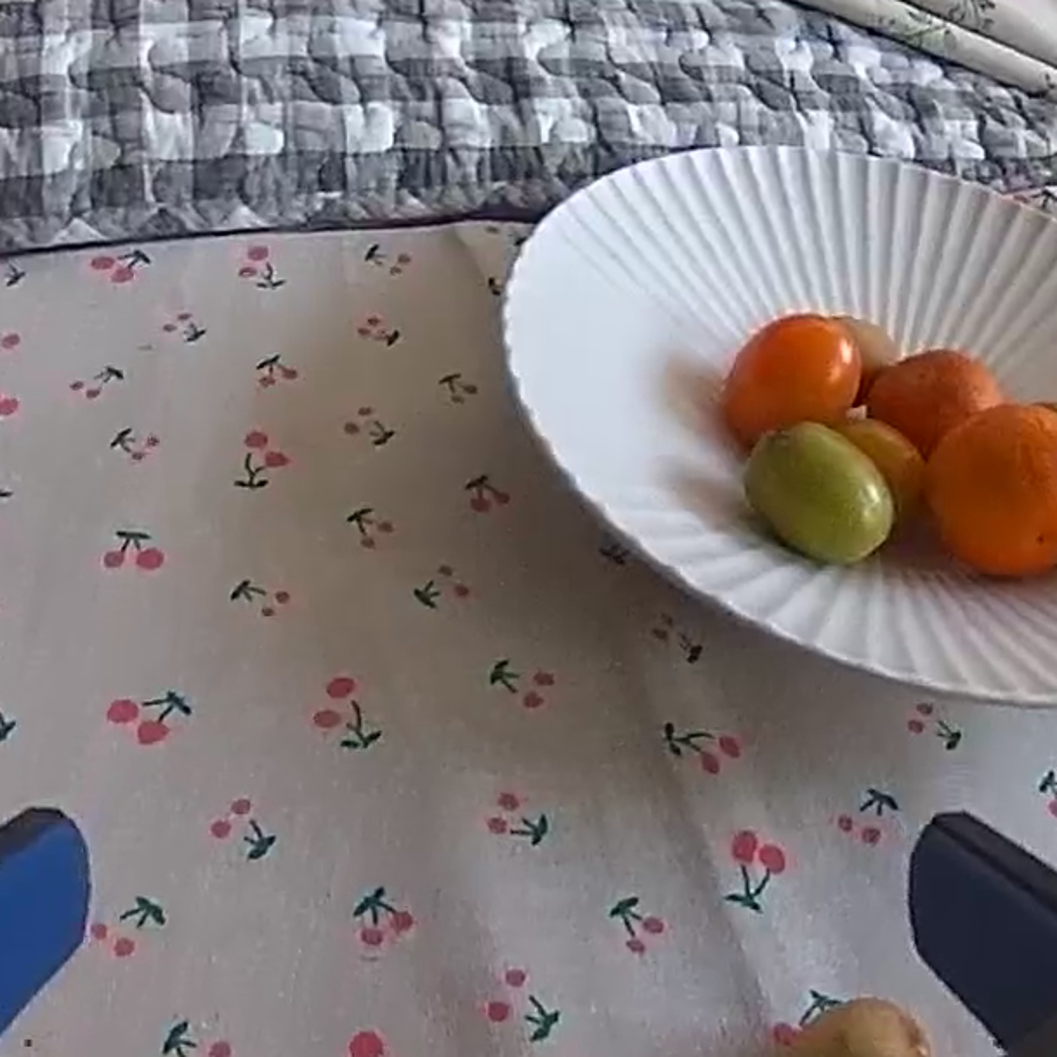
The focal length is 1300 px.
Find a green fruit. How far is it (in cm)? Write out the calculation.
Pixel: (818, 492)
Edge pixels: (763, 437), (875, 549)
Size in pixels = sqrt((875 - 763)^2 + (549 - 437)^2) = 158 px
Physical size ≈ 3.5 cm
Depth = focal length * physical size / size in pixels = 1300 * 3.5 / 158 = 28.8 cm
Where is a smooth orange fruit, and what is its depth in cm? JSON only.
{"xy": [1019, 476], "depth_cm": 27.9}
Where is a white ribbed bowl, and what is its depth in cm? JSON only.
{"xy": [644, 280], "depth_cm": 34.4}
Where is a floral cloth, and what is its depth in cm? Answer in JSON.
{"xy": [479, 853], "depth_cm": 24.6}
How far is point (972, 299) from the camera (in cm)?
36.7
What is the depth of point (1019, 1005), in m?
0.10
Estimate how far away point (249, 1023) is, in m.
0.22
